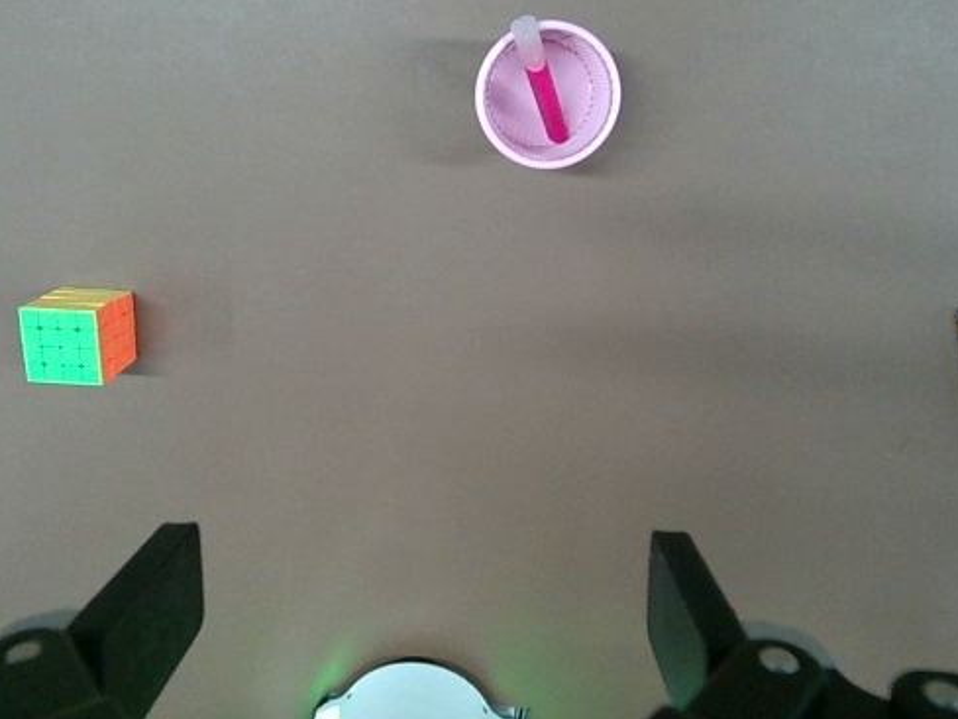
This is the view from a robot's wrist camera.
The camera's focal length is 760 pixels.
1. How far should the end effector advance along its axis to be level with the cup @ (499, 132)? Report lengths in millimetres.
362
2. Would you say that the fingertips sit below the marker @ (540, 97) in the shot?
yes
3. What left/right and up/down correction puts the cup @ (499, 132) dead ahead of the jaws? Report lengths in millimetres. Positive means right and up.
[+28, +135]
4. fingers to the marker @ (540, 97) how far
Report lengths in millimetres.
397
